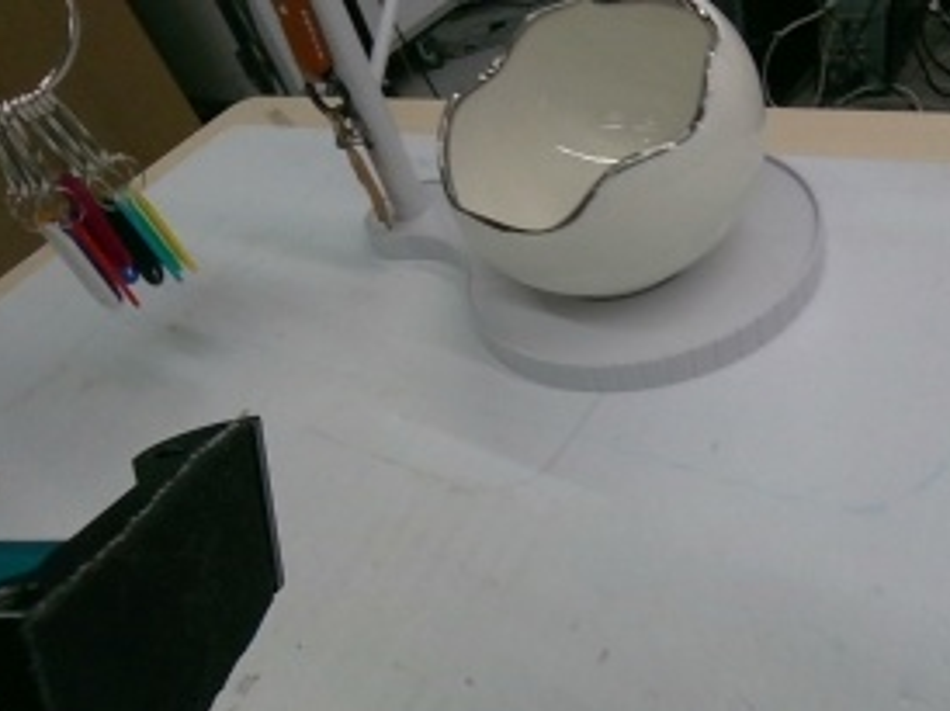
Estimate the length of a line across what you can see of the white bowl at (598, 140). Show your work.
True span ≈ 13.4 cm
Edges: (442, 149), (761, 149)
Apparent span = 761 - 442 = 319 px
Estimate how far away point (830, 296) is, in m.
0.32
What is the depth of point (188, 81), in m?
2.26
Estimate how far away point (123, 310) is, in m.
0.47
